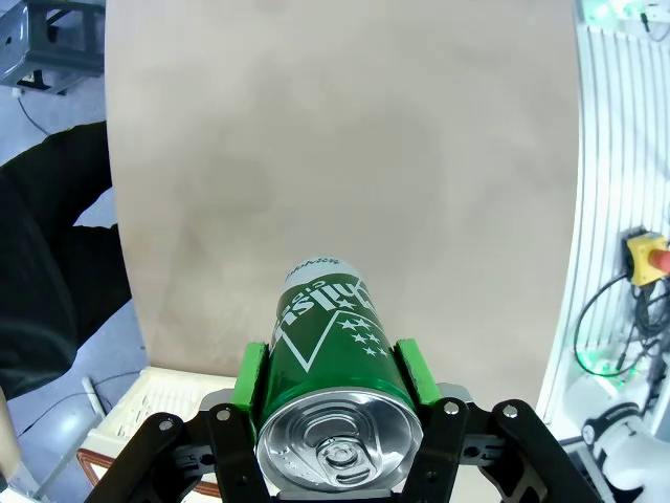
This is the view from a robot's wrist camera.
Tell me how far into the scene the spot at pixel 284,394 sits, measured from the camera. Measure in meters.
0.105

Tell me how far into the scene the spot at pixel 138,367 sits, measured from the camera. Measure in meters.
1.637

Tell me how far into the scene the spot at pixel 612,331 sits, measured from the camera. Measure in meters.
0.603

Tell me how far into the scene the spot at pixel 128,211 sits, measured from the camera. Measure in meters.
0.454

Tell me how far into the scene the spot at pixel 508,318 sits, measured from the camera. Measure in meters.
0.461

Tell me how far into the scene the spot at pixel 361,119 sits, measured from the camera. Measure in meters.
0.401

